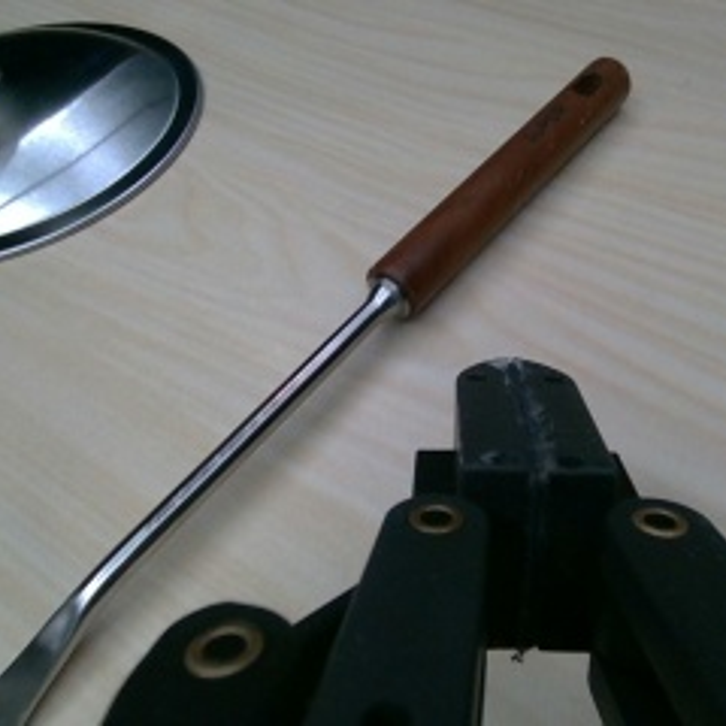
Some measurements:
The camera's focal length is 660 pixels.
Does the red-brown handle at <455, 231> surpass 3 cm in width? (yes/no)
No
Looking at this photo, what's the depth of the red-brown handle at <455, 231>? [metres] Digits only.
0.182
